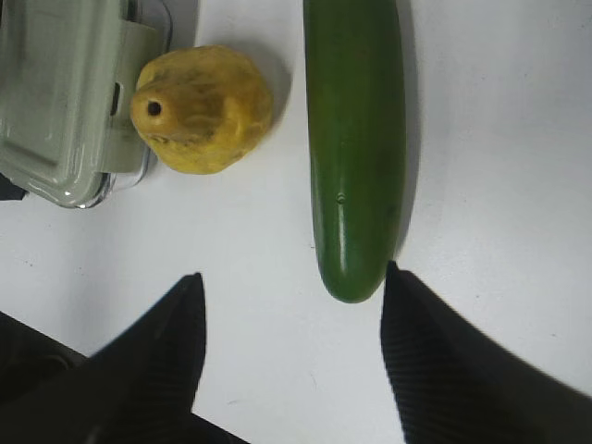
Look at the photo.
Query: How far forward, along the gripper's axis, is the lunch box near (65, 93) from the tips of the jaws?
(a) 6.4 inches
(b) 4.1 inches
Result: a
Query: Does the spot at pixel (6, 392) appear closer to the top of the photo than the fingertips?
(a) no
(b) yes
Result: a
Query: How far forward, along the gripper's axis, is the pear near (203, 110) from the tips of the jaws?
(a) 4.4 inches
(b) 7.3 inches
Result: a
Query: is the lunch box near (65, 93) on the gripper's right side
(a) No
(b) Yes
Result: a
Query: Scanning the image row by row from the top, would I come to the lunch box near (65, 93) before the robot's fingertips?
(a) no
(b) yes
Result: b
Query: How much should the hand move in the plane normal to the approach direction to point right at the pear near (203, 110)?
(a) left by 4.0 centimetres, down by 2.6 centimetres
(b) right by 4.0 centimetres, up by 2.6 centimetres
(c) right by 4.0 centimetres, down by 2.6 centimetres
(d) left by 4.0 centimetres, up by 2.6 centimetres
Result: d
